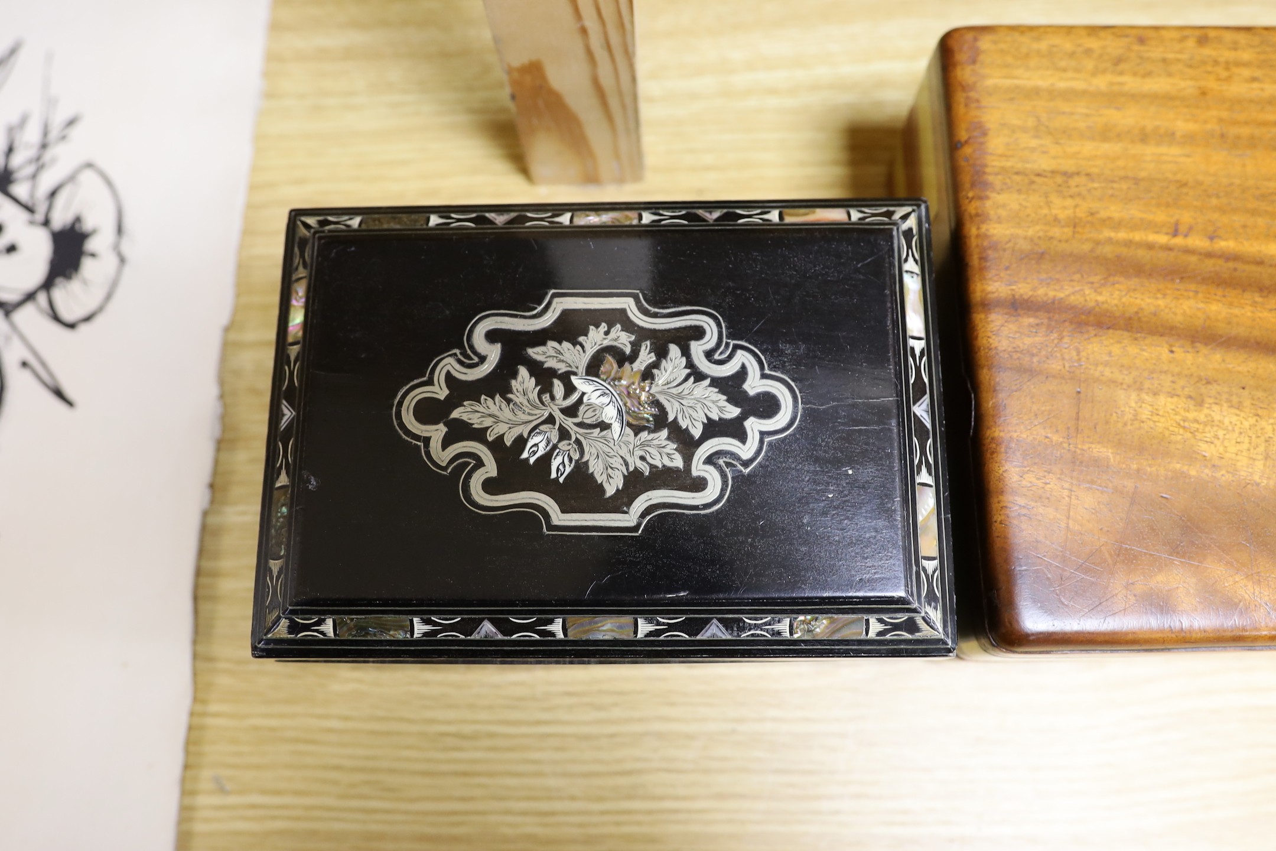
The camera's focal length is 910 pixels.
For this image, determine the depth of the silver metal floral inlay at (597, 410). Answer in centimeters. 36.9 cm
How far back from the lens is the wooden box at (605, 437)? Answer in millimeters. 367 mm
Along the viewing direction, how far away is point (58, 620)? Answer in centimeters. 39.4 cm
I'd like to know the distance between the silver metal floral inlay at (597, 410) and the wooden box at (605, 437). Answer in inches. 0.5 in
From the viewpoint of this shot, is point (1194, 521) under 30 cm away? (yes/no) No
